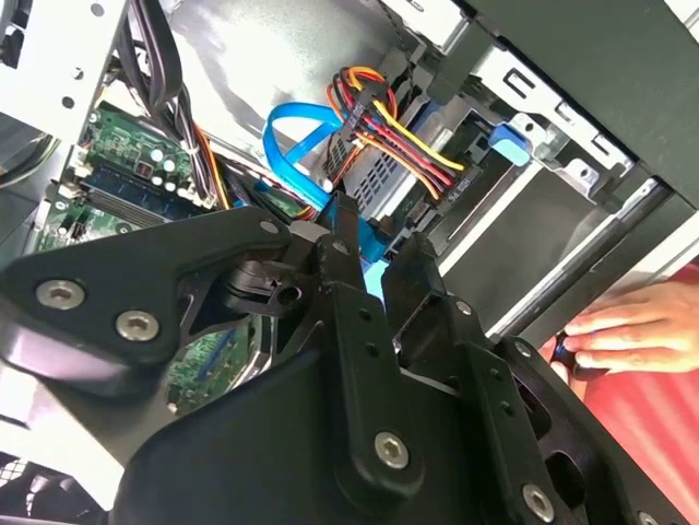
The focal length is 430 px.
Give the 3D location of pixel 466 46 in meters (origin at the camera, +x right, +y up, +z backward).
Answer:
(0.038, 0.068, -0.137)

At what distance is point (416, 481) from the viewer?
62mm

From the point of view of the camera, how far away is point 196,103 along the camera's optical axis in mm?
297

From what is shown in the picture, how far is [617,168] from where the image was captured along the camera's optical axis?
17.4 cm

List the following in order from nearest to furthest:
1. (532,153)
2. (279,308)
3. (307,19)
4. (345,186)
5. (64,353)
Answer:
1. (64,353)
2. (279,308)
3. (532,153)
4. (345,186)
5. (307,19)

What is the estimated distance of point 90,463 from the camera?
0.211ft

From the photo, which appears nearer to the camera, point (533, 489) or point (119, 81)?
point (533, 489)

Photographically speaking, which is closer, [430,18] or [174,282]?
[174,282]

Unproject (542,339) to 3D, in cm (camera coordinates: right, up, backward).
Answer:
(9.7, -4.0, -21.5)

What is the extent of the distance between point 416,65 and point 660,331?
0.358m

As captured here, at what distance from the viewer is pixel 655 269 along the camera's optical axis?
0.456 m

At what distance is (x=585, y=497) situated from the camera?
9.0 cm

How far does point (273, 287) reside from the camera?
0.115 m

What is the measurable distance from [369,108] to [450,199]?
0.159 ft

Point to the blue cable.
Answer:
(294, 142)

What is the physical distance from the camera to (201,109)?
0.984 ft

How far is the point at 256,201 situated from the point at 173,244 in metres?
0.184
